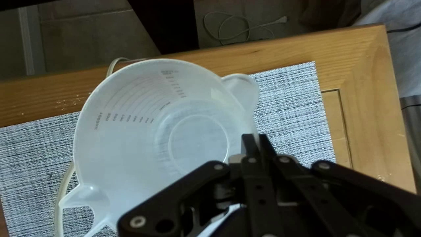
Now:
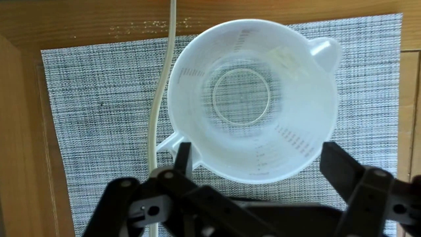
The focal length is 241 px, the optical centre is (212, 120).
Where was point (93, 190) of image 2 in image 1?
out of view
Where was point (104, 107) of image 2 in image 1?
[53, 178]
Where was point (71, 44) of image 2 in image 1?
[20, 121]
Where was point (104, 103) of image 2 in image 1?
[53, 174]
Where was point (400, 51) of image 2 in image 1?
[321, 92]
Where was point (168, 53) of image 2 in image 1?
hidden
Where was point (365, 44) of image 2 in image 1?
[290, 89]
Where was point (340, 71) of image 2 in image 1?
[274, 115]
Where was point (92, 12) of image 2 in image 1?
[39, 90]
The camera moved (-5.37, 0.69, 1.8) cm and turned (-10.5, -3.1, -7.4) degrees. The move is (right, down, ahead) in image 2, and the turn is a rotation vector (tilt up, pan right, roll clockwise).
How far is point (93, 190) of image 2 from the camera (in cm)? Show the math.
Match in image 1: out of view, so can't triangulate
Depth: about 33.9 cm
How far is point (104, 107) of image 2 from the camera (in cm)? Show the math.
Match in image 1: (53, 178)
Lens distortion: small
Corrected for the turn = (53, 178) rotated by (10.5, 3.1, 7.4) degrees = (71, 113)
Shift in x = 71 - 104 = -33 px
Pixels from centre = 71 - 212 = -141 px
Depth = (focal length * move right - pixels from centre * move ahead) / shift = (241 * (-5.37) - (-141) * 1.8) / (-33) = (-1294.17 - (-253.8)) / (-33) = -1040.37 / (-33) = 31.5 cm
